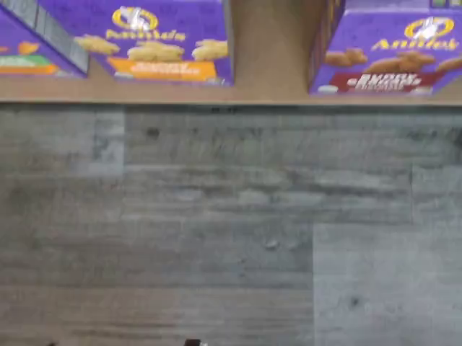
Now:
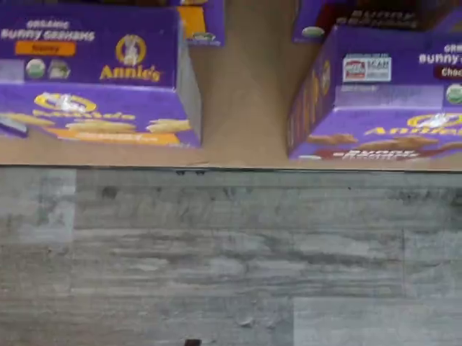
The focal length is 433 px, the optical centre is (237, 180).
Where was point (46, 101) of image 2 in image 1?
[120, 16]
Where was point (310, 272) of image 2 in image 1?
[327, 202]
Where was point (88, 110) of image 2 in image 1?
[150, 28]
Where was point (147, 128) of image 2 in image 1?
[193, 54]
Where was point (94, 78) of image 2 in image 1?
out of view
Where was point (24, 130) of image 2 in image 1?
[86, 69]
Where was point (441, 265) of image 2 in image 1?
[446, 196]
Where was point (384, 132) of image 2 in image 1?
[388, 46]
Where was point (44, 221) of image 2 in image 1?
[98, 157]
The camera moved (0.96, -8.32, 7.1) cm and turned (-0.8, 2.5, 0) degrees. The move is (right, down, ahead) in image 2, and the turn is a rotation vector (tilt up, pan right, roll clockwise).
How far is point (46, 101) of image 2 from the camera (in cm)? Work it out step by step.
Match in image 1: (120, 16)
Lens distortion: small
Corrected for the turn = (120, 16) rotated by (0.8, -2.5, 0) degrees = (99, 7)
Parallax in y = 7 - 101 = -94 px
Pixels from centre = 7 - 180 = -173 px
Depth = (focal length * move down - pixels from centre * move ahead) / parallax = (433 * (-8.32) - (-173) * 7.1) / (-94) = (-3602.56 - (-1228.3)) / (-94) = -2374.26 / (-94) = 25.3 cm
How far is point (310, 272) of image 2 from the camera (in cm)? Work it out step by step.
Match in image 1: (327, 202)
Lens distortion: small
Corrected for the turn = (327, 202) rotated by (0.8, -2.5, 0) degrees = (307, 196)
Parallax in y = 196 - 272 = -76 px
Pixels from centre = 196 - 180 = 16 px
Depth = (focal length * move down - pixels from centre * move ahead) / parallax = (433 * (-8.32) - 16 * 7.1) / (-76) = (-3602.56 - 113.6) / (-76) = -3716.16 / (-76) = 48.9 cm
